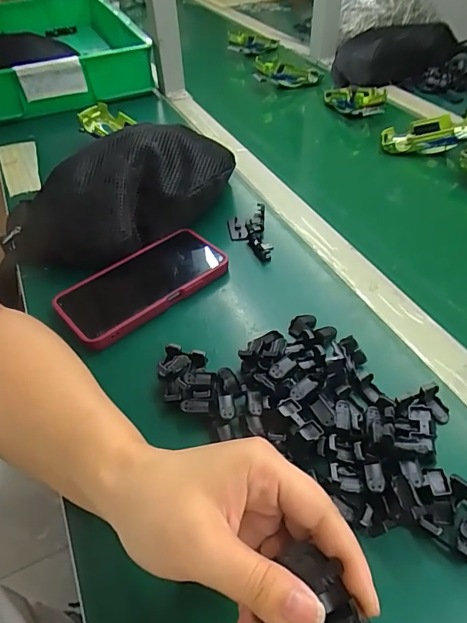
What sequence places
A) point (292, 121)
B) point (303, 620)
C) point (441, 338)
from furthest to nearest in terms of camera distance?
point (292, 121)
point (441, 338)
point (303, 620)

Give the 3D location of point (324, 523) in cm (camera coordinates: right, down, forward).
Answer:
(4.0, 9.4, 19.0)

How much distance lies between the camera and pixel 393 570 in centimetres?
25.9

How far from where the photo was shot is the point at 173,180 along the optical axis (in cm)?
46.3

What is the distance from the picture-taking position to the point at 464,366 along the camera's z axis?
1.157 ft

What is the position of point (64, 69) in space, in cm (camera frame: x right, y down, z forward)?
(-27.4, -39.3, 69.2)

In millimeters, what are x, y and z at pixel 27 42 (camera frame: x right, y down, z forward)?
(-343, -449, 711)

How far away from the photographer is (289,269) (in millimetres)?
456

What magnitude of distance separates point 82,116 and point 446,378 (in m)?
0.597

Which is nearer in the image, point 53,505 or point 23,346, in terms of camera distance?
point 23,346

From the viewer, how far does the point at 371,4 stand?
0.820m

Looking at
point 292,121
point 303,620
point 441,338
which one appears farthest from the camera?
point 292,121

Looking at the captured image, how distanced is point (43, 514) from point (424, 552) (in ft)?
3.237

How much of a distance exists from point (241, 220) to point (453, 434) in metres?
0.311

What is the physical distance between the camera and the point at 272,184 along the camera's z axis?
0.570 m

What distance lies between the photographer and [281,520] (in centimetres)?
21.2

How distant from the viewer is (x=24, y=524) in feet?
3.191

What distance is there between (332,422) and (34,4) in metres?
1.190

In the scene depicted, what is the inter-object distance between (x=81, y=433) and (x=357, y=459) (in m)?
0.182

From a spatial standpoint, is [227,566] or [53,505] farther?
[53,505]

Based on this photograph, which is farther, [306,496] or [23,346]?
[23,346]

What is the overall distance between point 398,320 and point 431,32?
2.074ft

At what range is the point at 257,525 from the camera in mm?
211
